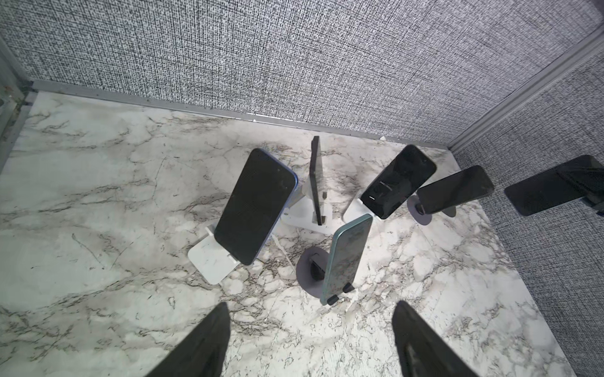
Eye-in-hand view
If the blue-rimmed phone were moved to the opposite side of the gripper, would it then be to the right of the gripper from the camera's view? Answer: Yes
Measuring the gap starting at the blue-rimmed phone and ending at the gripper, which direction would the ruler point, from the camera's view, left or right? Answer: Right
